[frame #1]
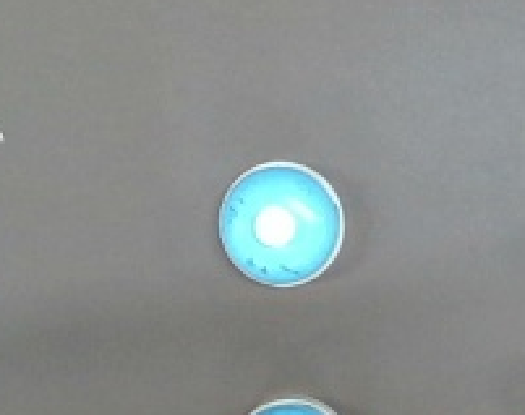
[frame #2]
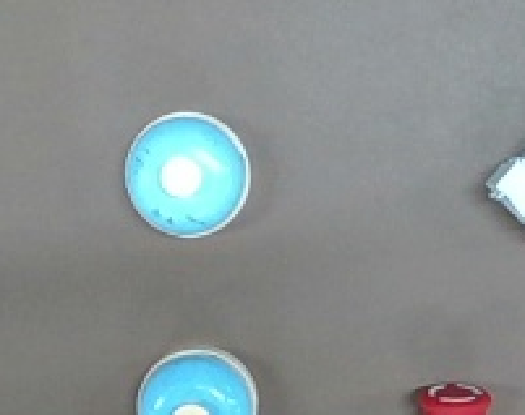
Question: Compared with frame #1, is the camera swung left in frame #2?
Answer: no

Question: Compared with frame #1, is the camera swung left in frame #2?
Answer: no

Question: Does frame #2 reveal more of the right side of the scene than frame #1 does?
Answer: yes

